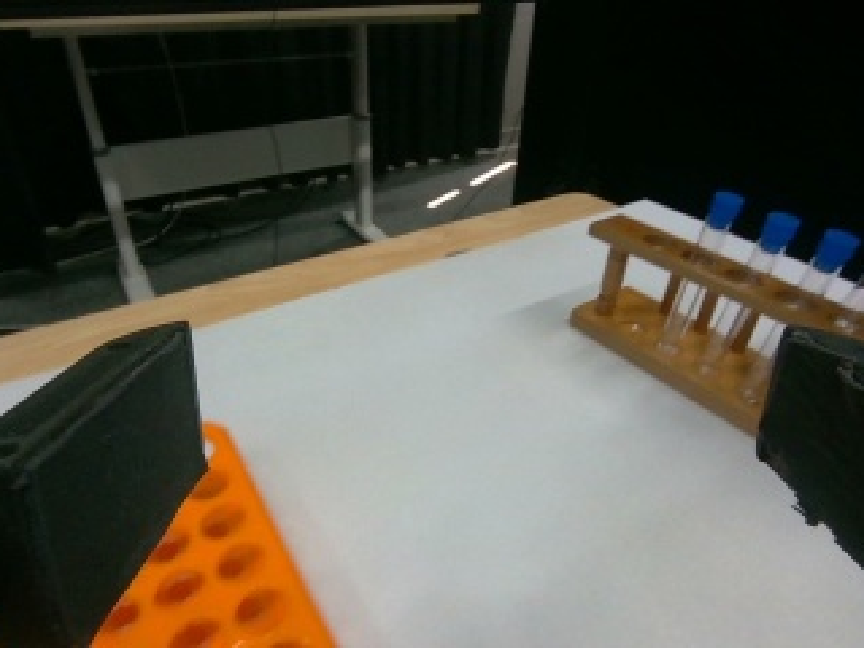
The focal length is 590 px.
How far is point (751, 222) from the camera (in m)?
1.118
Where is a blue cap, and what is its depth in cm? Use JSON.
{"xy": [838, 244], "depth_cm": 30.2}
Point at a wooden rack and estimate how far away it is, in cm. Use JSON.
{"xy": [619, 317], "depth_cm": 43.8}
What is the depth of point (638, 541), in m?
0.291
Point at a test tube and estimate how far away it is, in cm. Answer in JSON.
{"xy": [679, 306], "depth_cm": 40.6}
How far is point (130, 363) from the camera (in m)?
0.073
